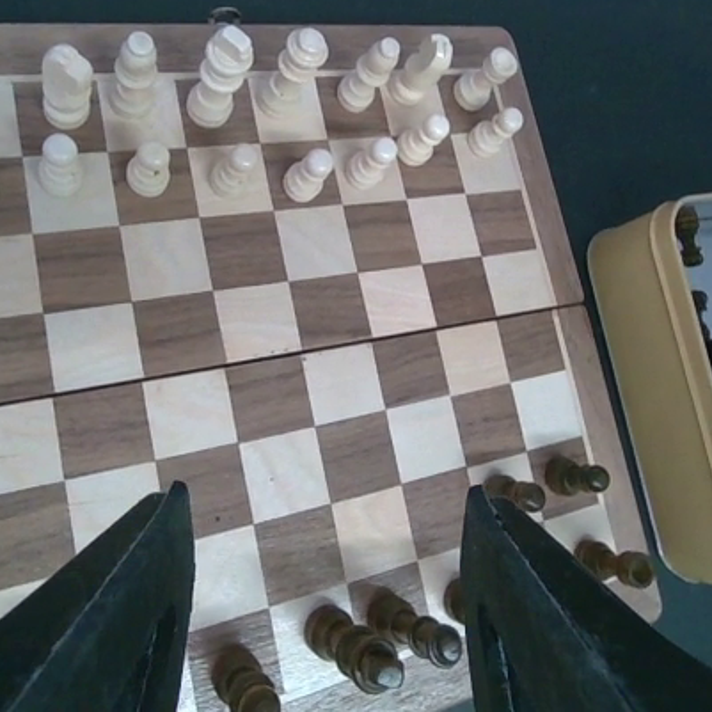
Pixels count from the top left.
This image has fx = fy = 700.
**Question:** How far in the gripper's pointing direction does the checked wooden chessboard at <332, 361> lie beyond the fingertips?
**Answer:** 167 mm

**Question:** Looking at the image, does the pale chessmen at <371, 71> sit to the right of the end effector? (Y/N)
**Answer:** Y

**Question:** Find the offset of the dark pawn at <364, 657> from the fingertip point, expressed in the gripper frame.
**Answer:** 11 mm to the right / 122 mm down / 71 mm forward

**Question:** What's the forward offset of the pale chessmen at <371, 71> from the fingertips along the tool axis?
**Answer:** 221 mm

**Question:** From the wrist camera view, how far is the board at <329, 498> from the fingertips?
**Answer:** 176 mm

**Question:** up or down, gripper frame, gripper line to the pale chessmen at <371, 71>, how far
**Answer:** 30 mm up

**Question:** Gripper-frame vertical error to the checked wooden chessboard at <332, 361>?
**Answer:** 73 mm down

